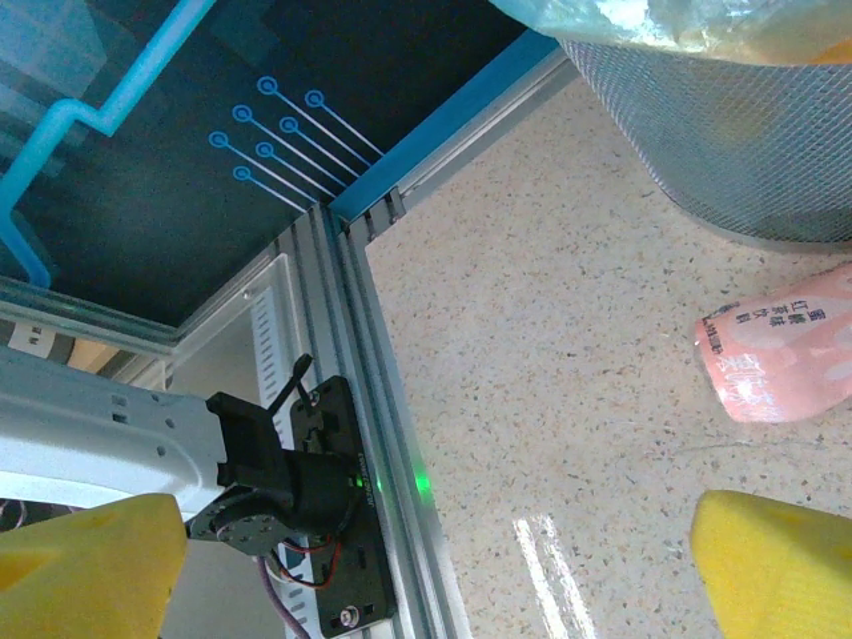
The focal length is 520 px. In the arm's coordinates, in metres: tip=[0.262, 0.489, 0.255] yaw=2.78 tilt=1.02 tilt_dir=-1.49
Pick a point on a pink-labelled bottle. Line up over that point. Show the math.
Pink-labelled bottle: pixel (787, 353)
Going straight down, the gripper lands at: (695, 540)
Error right in the image ≈ 0.062 m
Error up in the image ≈ 0.071 m
Image right, in the arm's axes = (cos(yaw), sin(yaw)) = (cos(2.78), sin(2.78)) = (-0.935, 0.354)
Image up, in the arm's axes = (-sin(yaw), cos(yaw)) = (-0.354, -0.935)
Move = error right × image right + error up × image up = 0.062 × (-0.935, 0.354) + 0.071 × (-0.354, -0.935) = (-0.083, -0.044) m
Goal = tip + move = (0.262, 0.489) + (-0.083, -0.044) = (0.179, 0.445) m
Distance to move = √((-0.083)² + (-0.044)²) = 0.094 m
Already lined up (within 0.02 m)? 0.094 ≥ 0.02, so no
